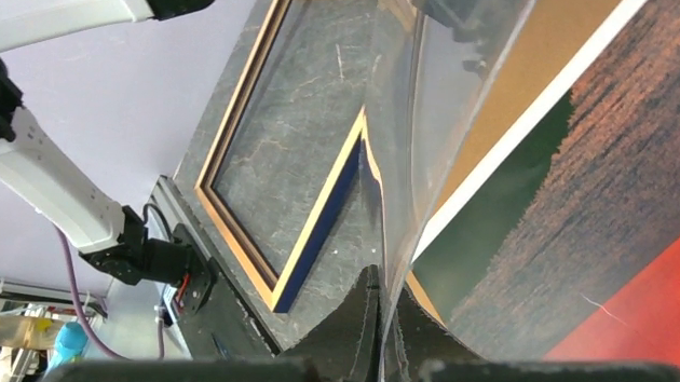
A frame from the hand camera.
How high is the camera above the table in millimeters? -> 301 mm
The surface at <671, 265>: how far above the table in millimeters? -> 0 mm
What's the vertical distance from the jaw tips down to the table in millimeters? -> 196 mm
